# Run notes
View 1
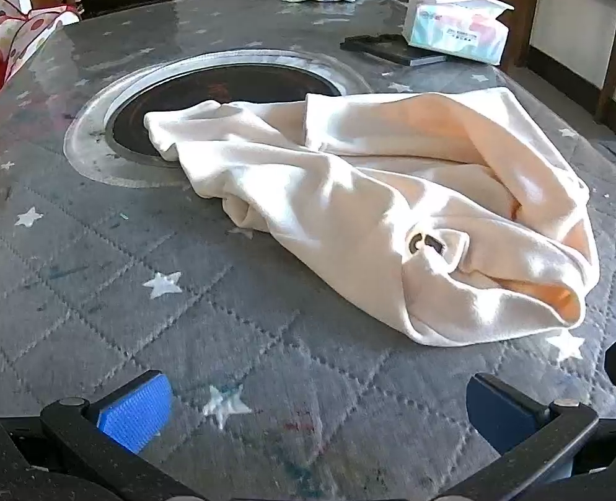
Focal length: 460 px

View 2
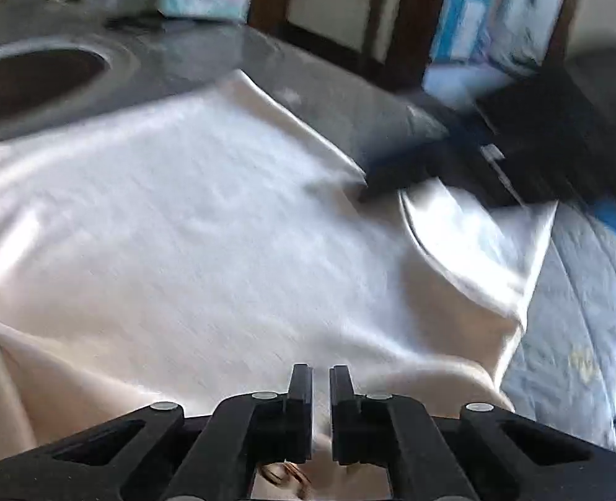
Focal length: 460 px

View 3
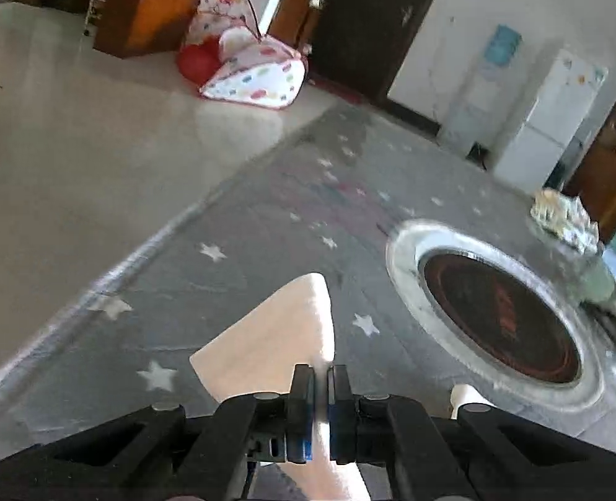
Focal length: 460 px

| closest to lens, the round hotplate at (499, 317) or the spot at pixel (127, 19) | round hotplate at (499, 317) |
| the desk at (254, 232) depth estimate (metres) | 0.428 |
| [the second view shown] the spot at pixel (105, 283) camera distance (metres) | 0.205 |
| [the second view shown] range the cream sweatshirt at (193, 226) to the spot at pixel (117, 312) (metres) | 0.071 |
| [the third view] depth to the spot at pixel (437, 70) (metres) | 4.021 |
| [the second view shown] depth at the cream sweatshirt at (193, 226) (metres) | 0.246 |
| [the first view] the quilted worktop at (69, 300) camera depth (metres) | 0.251 |
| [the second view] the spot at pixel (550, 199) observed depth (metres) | 0.134 |
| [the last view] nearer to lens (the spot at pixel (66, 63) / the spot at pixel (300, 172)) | spot at pixel (300, 172) |
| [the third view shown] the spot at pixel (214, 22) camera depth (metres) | 3.240 |
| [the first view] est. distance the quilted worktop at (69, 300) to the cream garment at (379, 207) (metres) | 0.190 |
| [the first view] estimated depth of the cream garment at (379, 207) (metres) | 0.245 |
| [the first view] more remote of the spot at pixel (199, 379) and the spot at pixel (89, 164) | spot at pixel (89, 164) |
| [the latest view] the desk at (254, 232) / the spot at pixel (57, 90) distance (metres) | 2.317 |
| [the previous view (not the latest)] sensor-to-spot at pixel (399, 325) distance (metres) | 0.211 |
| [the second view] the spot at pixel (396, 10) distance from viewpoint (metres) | 2.026 |
